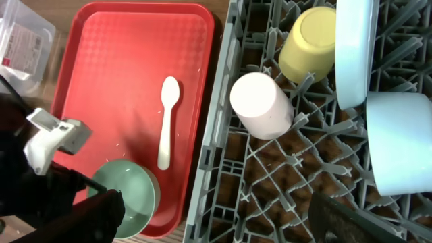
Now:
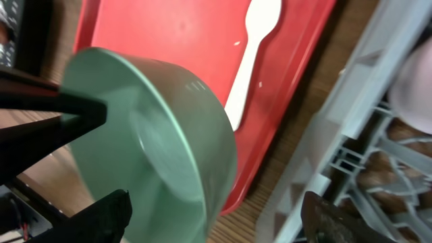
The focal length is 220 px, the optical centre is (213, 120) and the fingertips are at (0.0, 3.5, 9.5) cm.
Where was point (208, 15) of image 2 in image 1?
[139, 98]
